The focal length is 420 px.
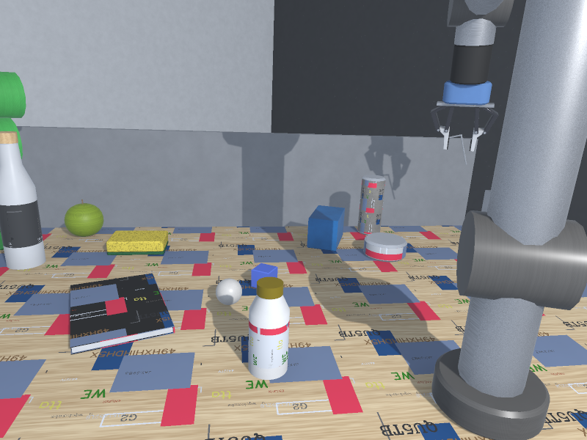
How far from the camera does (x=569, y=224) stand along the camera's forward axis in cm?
38.2

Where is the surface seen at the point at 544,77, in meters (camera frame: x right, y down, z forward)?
(0.199, -0.113, 0.336)

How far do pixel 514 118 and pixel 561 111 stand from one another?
3.4cm

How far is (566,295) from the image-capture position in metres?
0.370

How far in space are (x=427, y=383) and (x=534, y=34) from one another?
370 millimetres

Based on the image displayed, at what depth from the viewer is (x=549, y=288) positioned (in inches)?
14.59

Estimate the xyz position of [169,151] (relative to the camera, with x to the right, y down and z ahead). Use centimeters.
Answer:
(-31.2, -17.2, 106.2)

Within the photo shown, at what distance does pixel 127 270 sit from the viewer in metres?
0.745

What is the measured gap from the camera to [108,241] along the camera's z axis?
0.802m

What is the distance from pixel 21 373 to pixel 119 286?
0.667 ft

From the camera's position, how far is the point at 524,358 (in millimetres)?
408

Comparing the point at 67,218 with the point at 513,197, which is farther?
the point at 67,218

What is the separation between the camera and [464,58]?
2.447ft

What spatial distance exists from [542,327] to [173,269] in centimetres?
59.9

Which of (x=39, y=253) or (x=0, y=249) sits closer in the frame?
(x=39, y=253)

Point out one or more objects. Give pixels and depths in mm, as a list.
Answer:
- can (384, 247): 821 mm
- bottle (18, 209): 705 mm
- sponge (137, 243): 808 mm

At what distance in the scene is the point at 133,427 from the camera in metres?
0.409

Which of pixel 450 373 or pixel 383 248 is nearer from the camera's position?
pixel 450 373
